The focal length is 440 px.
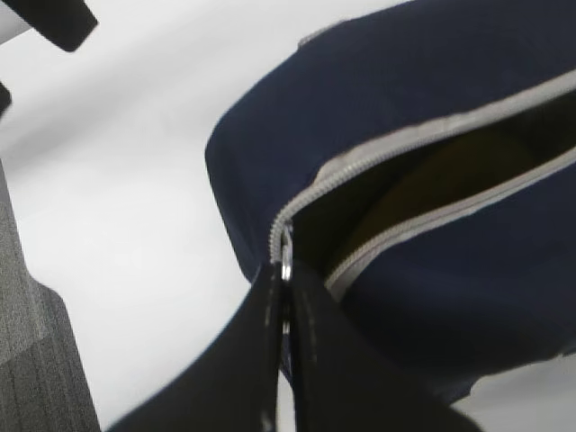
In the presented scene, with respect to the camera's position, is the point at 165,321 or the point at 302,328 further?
the point at 165,321

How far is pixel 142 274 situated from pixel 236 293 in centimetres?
9.5

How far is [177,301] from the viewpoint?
0.384 meters

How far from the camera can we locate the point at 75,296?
408mm

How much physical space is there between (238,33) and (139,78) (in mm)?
138

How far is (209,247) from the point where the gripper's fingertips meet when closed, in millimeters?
295

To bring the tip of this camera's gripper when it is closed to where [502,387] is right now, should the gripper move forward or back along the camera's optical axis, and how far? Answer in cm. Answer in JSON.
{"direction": "forward", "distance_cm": 17.8}

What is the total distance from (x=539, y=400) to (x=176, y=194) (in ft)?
1.141

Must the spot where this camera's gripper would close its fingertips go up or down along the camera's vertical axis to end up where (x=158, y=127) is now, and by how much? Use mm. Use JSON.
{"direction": "up", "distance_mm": 108}

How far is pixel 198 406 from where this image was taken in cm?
6.1

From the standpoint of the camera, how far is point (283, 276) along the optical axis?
0.106m

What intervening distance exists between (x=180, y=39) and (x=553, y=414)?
0.561m

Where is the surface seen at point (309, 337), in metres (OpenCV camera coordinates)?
(0.004, 0.025, 0.082)

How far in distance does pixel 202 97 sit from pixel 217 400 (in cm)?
48.9

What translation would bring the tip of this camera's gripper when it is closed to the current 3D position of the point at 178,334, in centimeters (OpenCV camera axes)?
(-9.1, 8.7, 24.7)

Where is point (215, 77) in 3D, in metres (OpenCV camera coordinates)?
(-0.090, -0.146, 0.533)

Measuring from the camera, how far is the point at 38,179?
50.2 cm

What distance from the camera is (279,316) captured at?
0.092 meters

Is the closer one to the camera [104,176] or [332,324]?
[332,324]

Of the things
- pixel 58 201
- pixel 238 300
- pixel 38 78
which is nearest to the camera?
pixel 238 300

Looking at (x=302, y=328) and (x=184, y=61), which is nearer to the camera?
(x=302, y=328)

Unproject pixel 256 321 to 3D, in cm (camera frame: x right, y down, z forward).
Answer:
(-0.7, 2.4, 8.7)

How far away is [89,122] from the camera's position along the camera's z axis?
0.538 m

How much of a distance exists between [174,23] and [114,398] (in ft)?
1.565

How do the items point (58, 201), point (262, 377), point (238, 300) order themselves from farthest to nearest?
point (58, 201), point (238, 300), point (262, 377)

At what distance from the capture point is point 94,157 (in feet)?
1.651

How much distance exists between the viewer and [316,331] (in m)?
0.083
